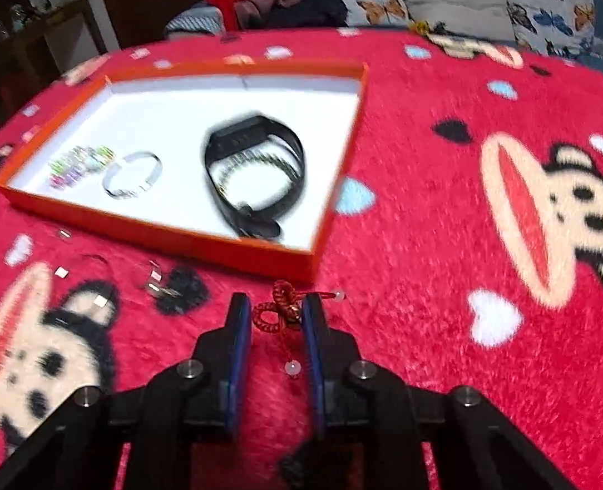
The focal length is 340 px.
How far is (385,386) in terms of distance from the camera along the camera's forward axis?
7.6 cm

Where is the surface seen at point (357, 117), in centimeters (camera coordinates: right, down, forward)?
(4.2, -9.1, 23.1)

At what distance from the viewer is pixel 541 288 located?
0.151 m

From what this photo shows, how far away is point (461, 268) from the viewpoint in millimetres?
167

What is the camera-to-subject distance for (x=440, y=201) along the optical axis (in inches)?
7.75

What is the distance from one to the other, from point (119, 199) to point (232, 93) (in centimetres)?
14.9

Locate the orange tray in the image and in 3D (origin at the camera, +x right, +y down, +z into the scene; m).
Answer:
(166,234), at (-0.069, -0.005, 0.165)

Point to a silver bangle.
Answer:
(132, 181)

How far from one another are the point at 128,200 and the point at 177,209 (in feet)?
0.147

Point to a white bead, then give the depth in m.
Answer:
[291, 367], 0.139 m

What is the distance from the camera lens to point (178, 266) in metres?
0.184

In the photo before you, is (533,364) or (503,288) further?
(503,288)

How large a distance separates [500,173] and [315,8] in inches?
52.36

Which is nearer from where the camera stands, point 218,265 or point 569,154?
point 218,265

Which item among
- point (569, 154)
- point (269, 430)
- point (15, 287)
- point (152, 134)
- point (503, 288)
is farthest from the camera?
point (152, 134)

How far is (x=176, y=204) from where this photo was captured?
0.692 feet

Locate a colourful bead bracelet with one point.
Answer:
(79, 166)

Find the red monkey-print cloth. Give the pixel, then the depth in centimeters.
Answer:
(500, 327), 14.4 centimeters

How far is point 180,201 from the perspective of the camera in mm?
212

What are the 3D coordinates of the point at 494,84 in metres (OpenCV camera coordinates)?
(0.199, -0.156, 0.276)

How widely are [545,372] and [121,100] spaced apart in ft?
1.448

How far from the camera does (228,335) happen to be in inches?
3.74

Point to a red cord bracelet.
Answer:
(280, 312)
